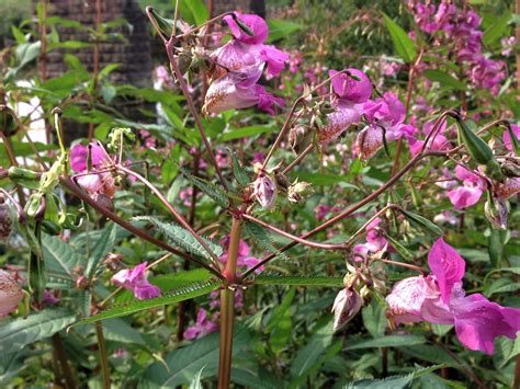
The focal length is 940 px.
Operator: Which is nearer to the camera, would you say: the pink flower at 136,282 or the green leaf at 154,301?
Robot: The green leaf.
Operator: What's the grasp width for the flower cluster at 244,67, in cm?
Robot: Close to 2.9 centimetres.
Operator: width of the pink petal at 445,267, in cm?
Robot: Around 1.2 centimetres across.
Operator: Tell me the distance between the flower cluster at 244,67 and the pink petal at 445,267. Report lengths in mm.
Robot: Estimated: 116 millimetres.
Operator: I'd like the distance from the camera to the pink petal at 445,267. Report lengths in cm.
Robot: The camera is 33.1 centimetres from the pink petal at 445,267.
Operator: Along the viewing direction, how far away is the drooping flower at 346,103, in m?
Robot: About 0.381 metres.
